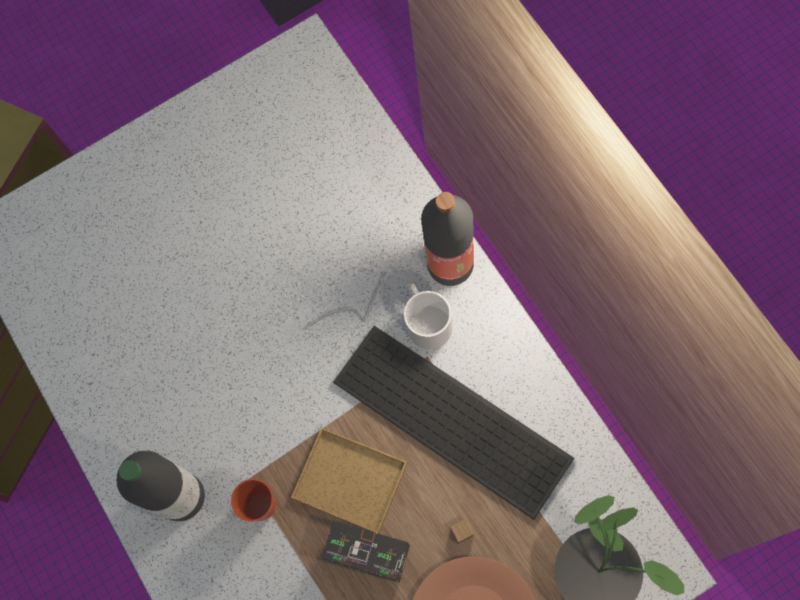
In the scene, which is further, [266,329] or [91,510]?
[91,510]

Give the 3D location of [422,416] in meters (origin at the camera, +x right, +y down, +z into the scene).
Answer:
(0.040, 0.208, 2.008)

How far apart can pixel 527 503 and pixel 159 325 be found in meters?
0.76

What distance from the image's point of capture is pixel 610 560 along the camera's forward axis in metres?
1.80

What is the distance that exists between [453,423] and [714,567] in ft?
3.78

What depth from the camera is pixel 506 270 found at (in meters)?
3.08

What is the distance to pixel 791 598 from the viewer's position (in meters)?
2.77

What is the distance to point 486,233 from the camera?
309.6cm

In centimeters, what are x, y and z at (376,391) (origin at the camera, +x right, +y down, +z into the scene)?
(-4.2, 16.5, 202.8)

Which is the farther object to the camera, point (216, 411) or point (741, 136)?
point (741, 136)

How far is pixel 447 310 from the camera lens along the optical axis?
6.686ft

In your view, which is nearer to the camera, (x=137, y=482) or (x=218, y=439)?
(x=137, y=482)

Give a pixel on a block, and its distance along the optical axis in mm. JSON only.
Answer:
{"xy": [462, 531], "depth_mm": 1930}

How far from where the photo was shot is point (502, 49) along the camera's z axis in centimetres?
206.7

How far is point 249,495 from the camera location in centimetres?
198.5

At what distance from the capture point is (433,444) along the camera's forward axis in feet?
6.54

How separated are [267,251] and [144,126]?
0.37m

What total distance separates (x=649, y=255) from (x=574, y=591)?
0.59 meters
